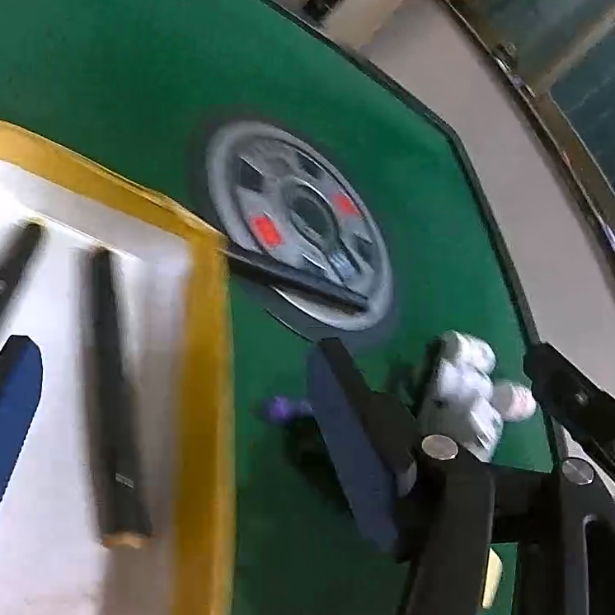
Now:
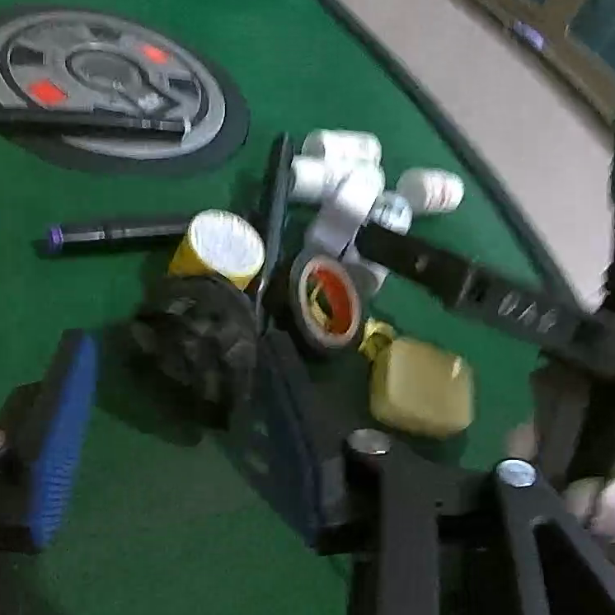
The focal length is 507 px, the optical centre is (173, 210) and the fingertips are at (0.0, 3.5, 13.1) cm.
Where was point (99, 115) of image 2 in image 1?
[307, 274]
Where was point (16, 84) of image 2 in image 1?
[241, 211]
